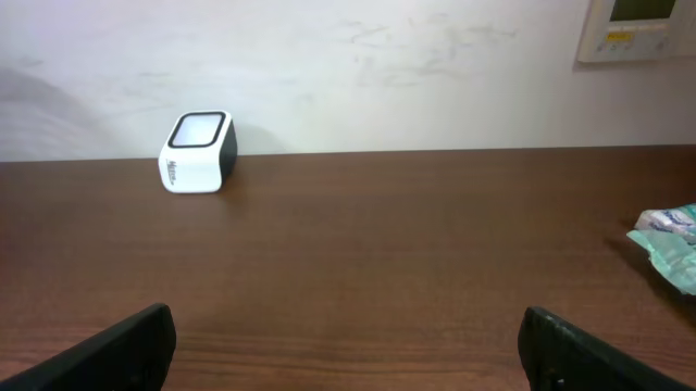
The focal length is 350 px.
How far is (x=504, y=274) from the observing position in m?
0.351

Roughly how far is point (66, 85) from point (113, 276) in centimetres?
42.9

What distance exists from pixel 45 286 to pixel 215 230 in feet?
0.579

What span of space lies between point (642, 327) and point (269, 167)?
0.506 metres

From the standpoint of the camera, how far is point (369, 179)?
1.778ft

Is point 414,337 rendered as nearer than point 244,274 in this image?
Yes

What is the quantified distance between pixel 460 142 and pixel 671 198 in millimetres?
296

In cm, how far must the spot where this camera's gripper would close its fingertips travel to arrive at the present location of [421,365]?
20.8

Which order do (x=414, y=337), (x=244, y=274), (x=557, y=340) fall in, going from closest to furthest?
(x=557, y=340) < (x=414, y=337) < (x=244, y=274)

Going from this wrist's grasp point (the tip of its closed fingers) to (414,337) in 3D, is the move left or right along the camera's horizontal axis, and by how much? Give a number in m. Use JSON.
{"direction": "right", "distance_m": 0.058}

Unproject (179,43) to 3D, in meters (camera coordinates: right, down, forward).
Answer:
(-0.267, -0.243, 0.567)

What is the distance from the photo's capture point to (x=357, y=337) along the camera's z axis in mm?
294

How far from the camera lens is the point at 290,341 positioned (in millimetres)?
293

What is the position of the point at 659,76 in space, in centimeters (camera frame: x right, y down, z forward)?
(50.4, -18.9, 56.1)

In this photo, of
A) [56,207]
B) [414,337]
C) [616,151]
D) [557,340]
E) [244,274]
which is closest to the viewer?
[557,340]

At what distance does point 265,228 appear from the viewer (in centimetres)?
43.8

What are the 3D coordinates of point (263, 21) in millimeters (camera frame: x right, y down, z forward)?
(-127, -270, 547)

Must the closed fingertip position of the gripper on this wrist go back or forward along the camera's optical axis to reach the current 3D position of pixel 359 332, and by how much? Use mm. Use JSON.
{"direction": "forward", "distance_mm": 203}

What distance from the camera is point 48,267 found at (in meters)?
0.389

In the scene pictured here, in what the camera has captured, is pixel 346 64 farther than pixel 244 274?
Yes

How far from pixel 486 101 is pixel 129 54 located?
0.598m

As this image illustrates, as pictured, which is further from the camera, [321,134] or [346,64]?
[321,134]

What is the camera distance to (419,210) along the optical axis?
46.1cm

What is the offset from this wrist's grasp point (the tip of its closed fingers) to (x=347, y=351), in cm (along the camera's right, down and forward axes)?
(0.2, 9.1, 18.7)

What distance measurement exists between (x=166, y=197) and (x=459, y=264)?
1.371 feet

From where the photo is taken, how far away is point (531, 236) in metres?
0.402

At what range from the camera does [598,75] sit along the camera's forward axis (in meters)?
0.563
